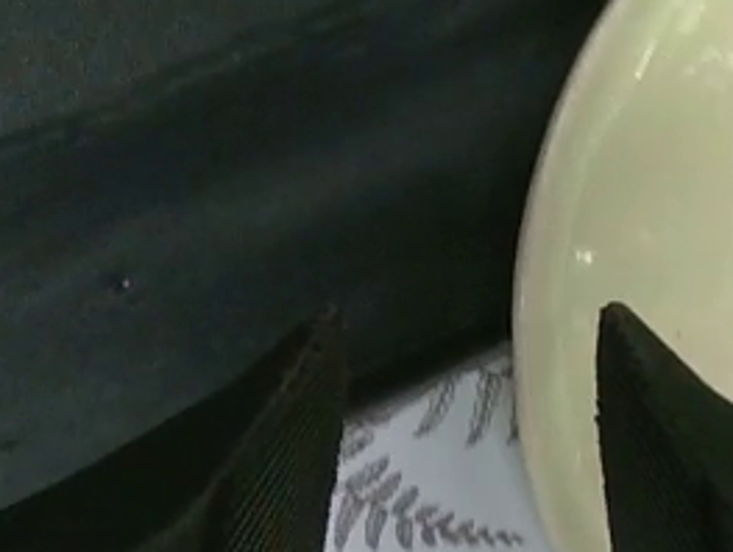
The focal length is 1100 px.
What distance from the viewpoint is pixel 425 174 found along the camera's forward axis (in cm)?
19.9

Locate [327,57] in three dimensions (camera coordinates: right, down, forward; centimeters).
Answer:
(-0.7, -3.9, 19.5)

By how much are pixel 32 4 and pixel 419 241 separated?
78mm

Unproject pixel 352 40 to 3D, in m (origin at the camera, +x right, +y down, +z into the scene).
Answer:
(-0.002, -0.042, 0.195)

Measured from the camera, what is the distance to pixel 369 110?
0.645 ft

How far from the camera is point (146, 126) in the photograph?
192 millimetres

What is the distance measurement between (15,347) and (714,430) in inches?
5.23

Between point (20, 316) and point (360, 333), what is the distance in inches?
2.29

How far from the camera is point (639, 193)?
19.6 cm

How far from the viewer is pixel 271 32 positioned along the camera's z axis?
0.633ft

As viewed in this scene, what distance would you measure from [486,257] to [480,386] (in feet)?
0.078

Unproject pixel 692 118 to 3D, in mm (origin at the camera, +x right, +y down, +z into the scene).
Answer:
(60, -29, 195)

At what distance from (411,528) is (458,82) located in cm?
8.2

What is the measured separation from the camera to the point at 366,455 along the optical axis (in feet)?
0.667

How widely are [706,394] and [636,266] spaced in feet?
0.306

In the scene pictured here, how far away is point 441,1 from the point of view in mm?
196

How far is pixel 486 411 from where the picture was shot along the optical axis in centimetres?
20.5

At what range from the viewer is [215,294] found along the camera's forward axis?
7.75 inches
